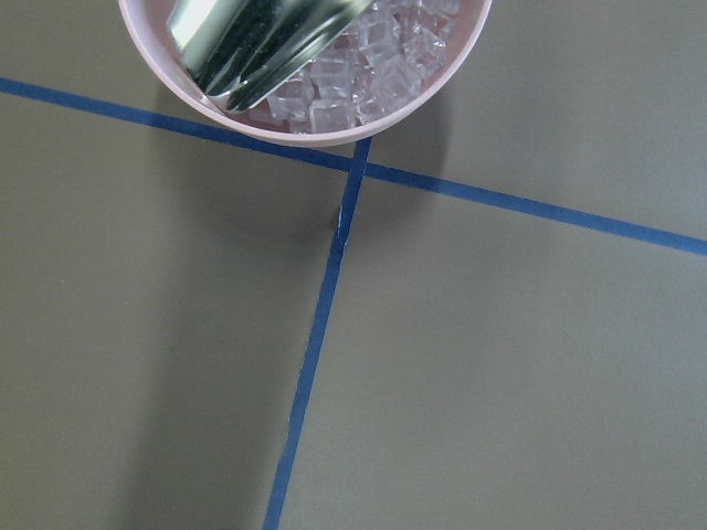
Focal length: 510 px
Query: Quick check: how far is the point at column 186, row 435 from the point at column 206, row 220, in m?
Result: Roughly 0.149 meters
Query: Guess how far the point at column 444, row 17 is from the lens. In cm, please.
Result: Roughly 30.8 centimeters
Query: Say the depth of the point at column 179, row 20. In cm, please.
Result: Roughly 28.4 centimeters
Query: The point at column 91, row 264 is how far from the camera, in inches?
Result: Roughly 13.9 inches
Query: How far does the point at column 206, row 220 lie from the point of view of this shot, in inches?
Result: Roughly 14.0 inches
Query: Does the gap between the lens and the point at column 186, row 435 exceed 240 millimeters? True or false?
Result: True
